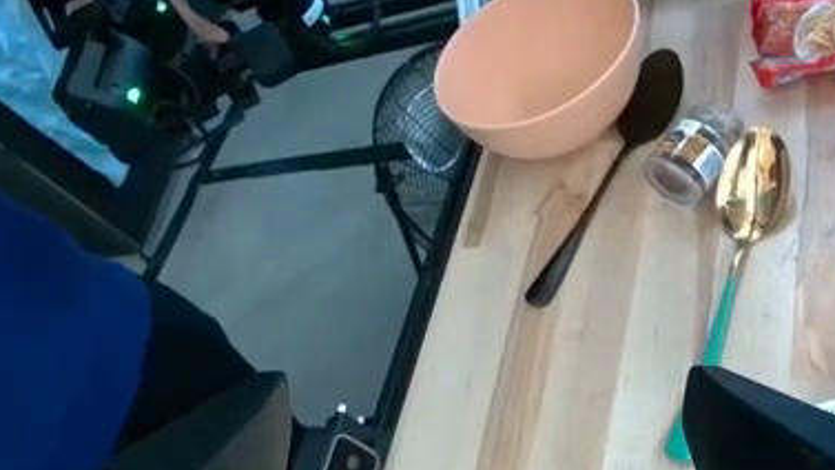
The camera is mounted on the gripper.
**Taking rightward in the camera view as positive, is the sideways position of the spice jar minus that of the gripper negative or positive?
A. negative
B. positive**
B

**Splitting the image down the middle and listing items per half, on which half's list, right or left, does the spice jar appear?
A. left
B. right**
B

